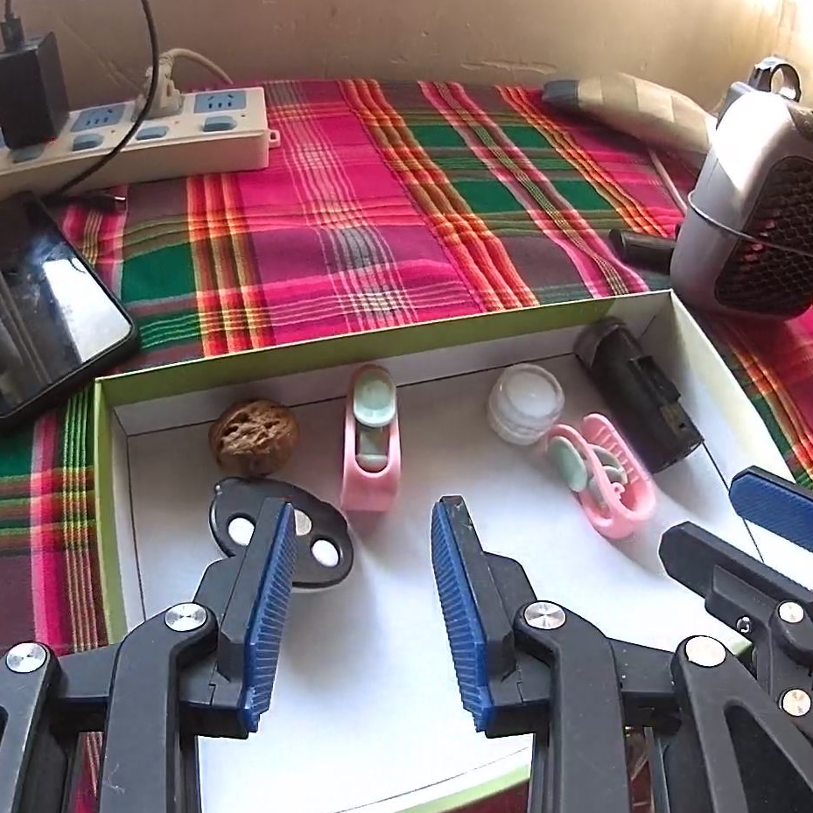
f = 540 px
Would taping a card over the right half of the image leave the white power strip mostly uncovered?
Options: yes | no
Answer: yes
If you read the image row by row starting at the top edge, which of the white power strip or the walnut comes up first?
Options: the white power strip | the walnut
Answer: the white power strip
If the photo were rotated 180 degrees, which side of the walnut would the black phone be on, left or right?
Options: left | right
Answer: right
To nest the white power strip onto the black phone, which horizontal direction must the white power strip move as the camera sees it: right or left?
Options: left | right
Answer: left
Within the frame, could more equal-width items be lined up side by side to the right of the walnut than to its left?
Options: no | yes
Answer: yes
